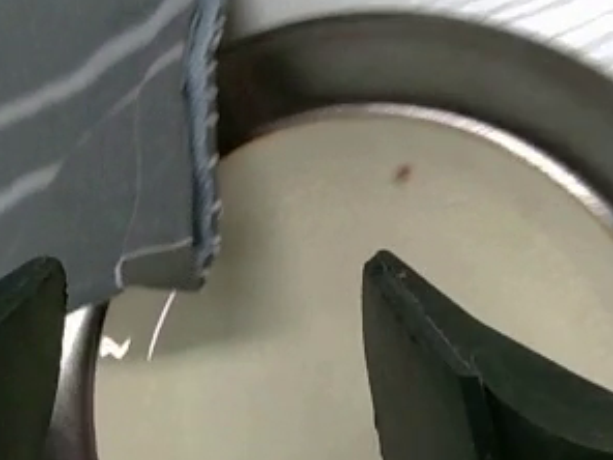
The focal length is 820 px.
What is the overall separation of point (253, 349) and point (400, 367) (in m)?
0.150

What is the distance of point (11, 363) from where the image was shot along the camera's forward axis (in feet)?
0.368

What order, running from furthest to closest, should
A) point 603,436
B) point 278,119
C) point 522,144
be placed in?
1. point 278,119
2. point 522,144
3. point 603,436

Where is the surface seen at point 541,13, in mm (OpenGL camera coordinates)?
(68, 63, -238)

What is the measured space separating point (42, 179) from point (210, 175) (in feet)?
0.245

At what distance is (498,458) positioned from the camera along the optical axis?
7.6 centimetres

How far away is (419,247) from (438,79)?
0.163 ft

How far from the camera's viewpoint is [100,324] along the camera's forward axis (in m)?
0.269

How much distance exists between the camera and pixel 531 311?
23.7cm

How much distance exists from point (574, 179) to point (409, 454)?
0.140 meters

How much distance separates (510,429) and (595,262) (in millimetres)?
166

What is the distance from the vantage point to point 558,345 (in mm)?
234

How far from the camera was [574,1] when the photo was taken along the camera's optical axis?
0.773 feet

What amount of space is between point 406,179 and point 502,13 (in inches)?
2.21

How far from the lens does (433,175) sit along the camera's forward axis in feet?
0.808

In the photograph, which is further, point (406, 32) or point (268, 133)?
point (268, 133)

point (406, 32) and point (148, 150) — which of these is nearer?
point (406, 32)

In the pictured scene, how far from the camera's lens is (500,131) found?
238 mm

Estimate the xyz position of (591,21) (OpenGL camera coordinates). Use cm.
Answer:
(8.0, 5.9, -23.4)

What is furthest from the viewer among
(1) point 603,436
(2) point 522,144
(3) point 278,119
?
(3) point 278,119

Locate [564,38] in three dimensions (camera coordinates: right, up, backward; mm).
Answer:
(73, 55, -236)

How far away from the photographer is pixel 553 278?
0.772 feet

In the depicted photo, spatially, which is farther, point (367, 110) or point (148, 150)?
point (148, 150)
